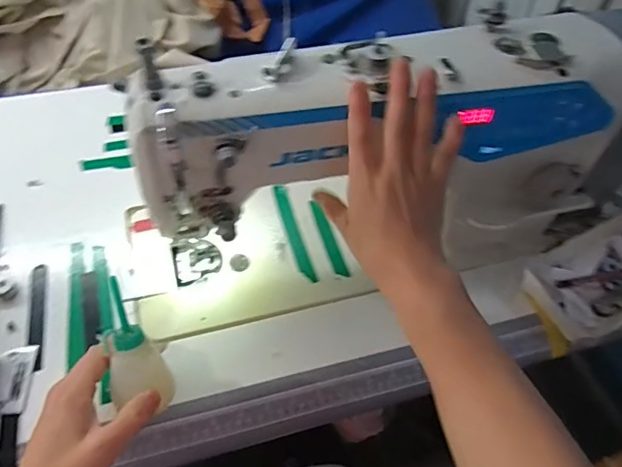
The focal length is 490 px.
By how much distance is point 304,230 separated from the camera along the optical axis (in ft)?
1.866

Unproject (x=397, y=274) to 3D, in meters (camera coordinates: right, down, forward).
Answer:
(0.063, 0.030, 0.357)

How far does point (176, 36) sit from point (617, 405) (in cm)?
102.8

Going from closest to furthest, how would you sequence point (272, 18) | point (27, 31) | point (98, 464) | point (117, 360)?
point (98, 464) < point (117, 360) < point (27, 31) < point (272, 18)

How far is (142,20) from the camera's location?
31.51 inches

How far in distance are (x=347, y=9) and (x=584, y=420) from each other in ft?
3.037

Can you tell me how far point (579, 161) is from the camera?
0.493 metres

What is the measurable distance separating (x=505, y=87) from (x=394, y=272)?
0.180 meters

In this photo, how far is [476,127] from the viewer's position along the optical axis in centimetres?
41.5

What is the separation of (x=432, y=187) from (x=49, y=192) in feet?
2.145

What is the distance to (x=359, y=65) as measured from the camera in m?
0.390

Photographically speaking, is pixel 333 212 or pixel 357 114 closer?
pixel 357 114

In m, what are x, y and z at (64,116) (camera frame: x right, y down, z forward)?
(-0.394, -0.187, 0.766)

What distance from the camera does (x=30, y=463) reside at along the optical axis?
0.333 metres

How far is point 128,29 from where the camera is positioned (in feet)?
2.599

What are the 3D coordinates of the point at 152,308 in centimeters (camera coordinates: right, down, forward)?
(-16.2, 7.7, 49.4)

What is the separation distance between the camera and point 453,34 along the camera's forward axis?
0.427 metres

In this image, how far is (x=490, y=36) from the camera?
1.427 ft

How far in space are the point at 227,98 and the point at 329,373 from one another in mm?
268

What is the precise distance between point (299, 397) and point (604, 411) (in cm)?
75.8

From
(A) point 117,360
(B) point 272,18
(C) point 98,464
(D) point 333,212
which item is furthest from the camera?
(B) point 272,18

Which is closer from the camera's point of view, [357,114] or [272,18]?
[357,114]

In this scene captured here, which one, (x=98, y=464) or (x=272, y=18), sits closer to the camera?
(x=98, y=464)
